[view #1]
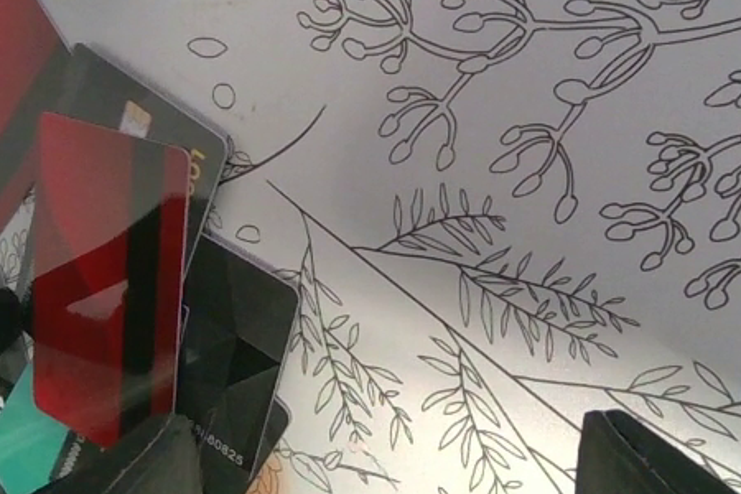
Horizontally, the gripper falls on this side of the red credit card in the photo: right
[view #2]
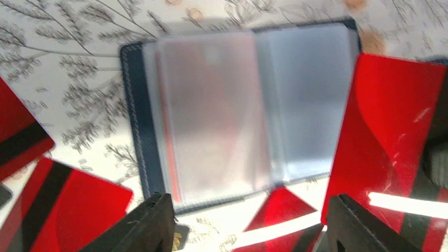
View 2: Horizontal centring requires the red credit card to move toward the right.
